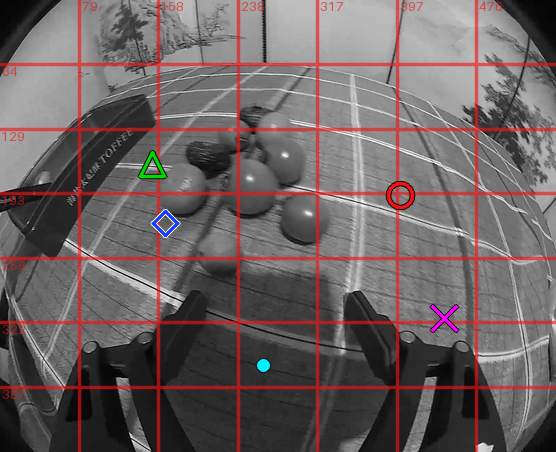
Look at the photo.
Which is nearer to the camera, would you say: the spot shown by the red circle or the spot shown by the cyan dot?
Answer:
spot shown by the cyan dot
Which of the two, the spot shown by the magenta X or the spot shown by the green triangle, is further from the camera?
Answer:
spot shown by the green triangle
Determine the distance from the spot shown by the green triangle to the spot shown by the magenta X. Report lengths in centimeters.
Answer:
29.6
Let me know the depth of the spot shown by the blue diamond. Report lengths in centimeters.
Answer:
14.8
